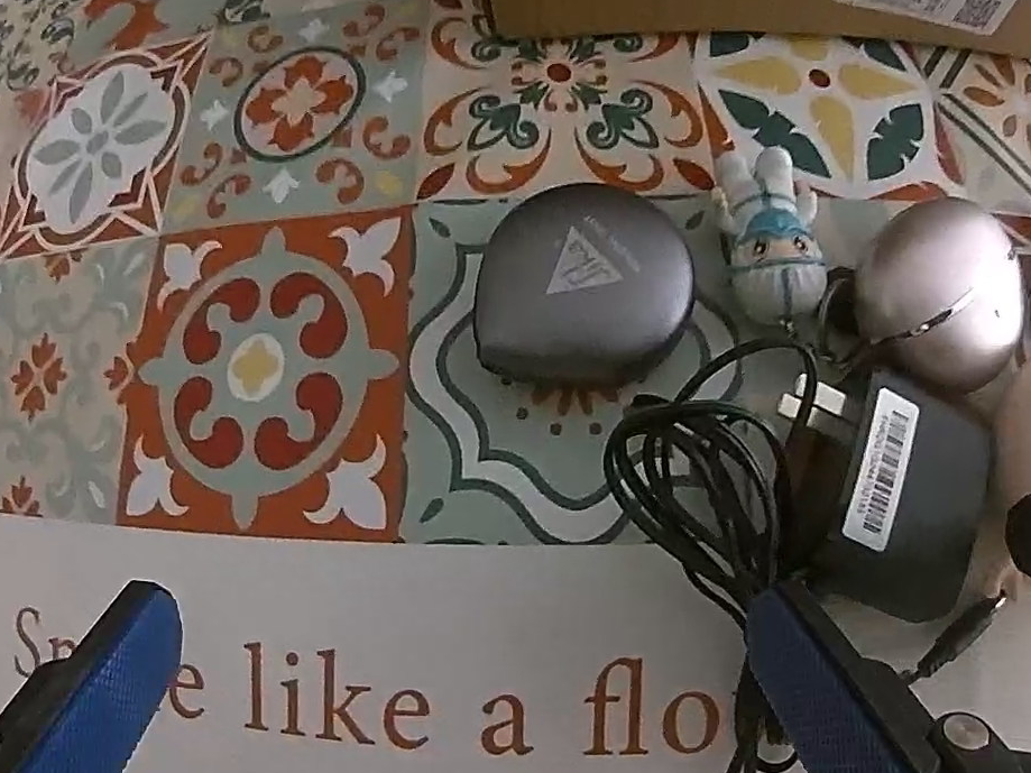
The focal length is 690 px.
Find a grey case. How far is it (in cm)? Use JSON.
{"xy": [585, 293], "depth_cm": 16.3}
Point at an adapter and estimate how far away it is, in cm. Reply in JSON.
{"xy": [910, 495], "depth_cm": 13.3}
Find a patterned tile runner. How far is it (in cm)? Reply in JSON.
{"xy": [270, 371], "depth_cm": 20.2}
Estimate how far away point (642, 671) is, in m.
0.16
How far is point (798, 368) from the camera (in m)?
0.18
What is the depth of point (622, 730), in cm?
15.9
